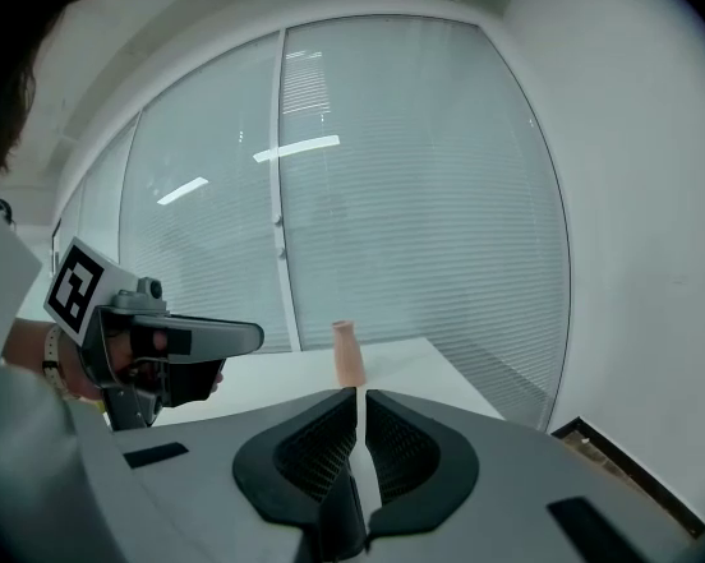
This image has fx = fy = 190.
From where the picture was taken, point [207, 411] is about 29.4 cm away.
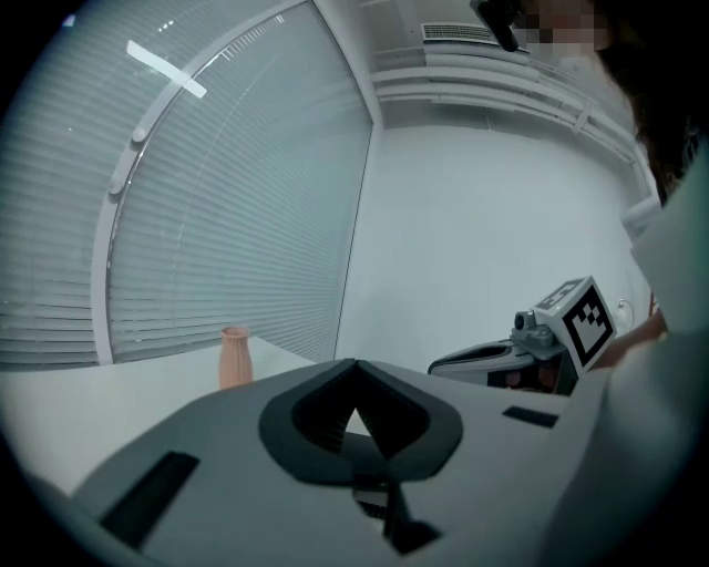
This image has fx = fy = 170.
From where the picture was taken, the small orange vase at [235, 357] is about 20.2 cm away.
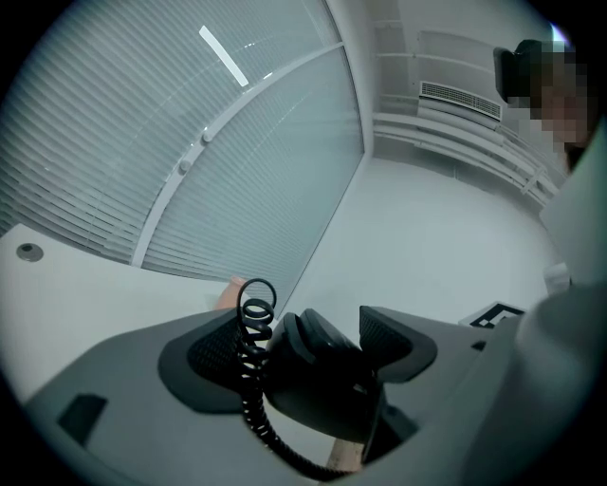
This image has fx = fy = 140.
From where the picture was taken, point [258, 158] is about 51.2 cm away.
